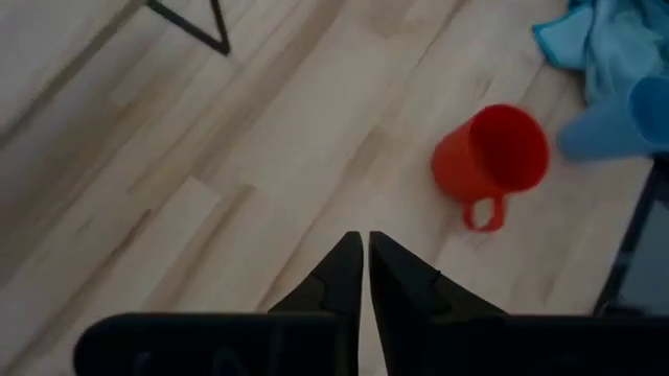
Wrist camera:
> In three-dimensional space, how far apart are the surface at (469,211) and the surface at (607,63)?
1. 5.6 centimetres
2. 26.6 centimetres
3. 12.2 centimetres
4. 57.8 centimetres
2
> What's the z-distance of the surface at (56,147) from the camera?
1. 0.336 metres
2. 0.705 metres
1
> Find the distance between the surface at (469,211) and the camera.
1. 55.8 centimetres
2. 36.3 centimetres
2
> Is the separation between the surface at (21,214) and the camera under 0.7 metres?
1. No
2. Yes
2
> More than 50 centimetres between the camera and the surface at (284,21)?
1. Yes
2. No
2
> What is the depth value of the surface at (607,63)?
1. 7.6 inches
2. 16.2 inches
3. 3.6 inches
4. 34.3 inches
2
